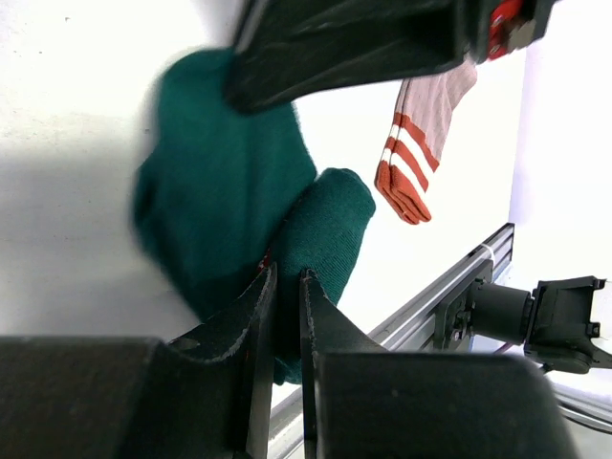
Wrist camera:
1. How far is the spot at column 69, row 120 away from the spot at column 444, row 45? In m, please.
0.111 metres
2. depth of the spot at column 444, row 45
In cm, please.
11.3 centimetres
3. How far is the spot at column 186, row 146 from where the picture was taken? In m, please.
0.127 metres
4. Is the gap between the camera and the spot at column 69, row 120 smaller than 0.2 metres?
Yes
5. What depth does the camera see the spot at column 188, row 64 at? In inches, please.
4.9 inches
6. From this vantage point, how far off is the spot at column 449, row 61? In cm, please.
11.4 centimetres
